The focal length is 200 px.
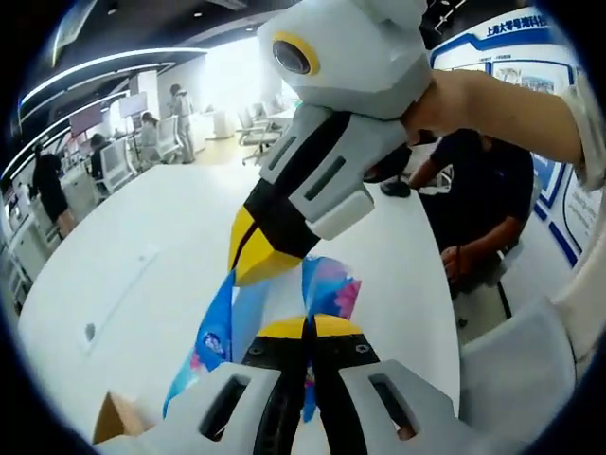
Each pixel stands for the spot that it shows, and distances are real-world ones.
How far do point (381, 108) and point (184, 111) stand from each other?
11.422ft

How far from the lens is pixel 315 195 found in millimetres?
97

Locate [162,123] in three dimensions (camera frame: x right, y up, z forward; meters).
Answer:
(-1.992, 1.375, 1.874)

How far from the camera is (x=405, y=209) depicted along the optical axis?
484 millimetres

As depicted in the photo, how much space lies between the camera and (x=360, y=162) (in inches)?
3.32

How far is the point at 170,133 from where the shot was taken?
2.101 meters

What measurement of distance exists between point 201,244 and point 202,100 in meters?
5.213

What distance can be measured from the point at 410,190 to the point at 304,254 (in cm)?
54.8

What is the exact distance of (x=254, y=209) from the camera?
11.8cm

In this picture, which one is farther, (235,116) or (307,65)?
(235,116)

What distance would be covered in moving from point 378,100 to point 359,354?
0.102m

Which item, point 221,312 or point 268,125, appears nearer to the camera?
point 221,312

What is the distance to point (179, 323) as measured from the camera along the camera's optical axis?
0.223m

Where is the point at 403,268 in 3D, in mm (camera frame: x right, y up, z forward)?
(168, -76, 326)

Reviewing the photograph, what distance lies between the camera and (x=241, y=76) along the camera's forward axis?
358.5cm

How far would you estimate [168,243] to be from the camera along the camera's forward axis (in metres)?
0.354

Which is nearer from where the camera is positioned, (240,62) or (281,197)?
(281,197)

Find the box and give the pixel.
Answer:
(114, 431)
